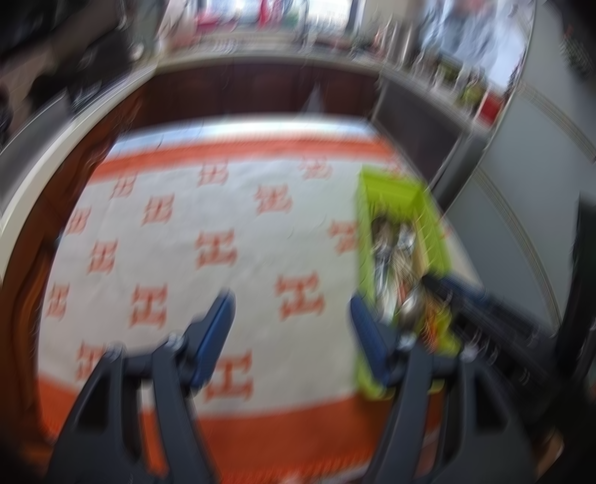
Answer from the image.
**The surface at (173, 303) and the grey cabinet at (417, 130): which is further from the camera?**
the grey cabinet at (417, 130)

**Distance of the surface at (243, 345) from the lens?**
around 20.6 cm

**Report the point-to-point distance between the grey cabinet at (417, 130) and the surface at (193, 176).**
around 84.3 cm

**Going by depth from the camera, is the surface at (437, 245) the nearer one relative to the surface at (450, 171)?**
yep

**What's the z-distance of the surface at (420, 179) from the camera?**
around 77.6 cm

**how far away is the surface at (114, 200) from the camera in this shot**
around 30.2 cm

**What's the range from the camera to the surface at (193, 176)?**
around 34.9 cm

